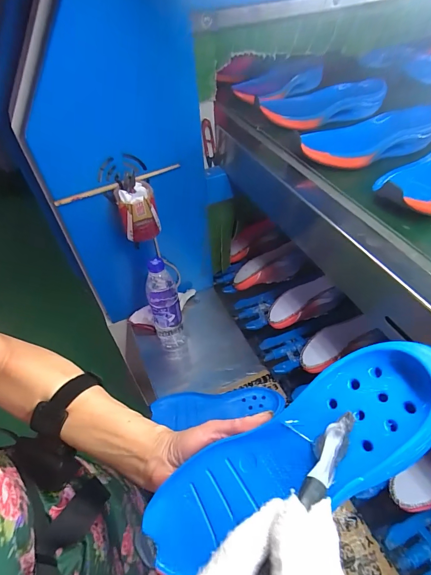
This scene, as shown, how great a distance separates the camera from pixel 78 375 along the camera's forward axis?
0.362 meters

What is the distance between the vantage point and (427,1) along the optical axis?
64.1cm

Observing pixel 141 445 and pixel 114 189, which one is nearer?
pixel 141 445

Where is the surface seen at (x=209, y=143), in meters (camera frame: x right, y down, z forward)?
(-0.012, -0.273, 0.666)

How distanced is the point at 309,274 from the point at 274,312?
0.467 feet

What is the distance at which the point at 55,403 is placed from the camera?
0.334 m

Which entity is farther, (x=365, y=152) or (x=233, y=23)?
(x=233, y=23)

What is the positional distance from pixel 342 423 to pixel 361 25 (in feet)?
2.350

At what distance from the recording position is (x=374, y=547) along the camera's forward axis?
0.476 metres

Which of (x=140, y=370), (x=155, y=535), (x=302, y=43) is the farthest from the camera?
(x=140, y=370)

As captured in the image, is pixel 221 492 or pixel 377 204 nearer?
pixel 221 492

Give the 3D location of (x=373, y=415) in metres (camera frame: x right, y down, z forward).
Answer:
(0.114, 0.092, 0.232)

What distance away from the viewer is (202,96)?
623 mm

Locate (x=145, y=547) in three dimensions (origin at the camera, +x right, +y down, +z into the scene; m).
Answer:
(-0.054, 0.201, 0.241)

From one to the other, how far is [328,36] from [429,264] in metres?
0.487

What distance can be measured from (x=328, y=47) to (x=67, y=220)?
0.586m

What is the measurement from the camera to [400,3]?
0.631 m

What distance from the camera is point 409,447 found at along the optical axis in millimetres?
218

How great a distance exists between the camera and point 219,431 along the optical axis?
283 millimetres

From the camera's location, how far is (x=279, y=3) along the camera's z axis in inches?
22.02

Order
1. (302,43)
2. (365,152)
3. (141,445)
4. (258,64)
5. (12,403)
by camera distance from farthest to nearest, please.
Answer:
1. (258,64)
2. (302,43)
3. (365,152)
4. (12,403)
5. (141,445)

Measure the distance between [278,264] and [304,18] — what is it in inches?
19.39

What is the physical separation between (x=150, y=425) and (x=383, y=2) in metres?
0.783
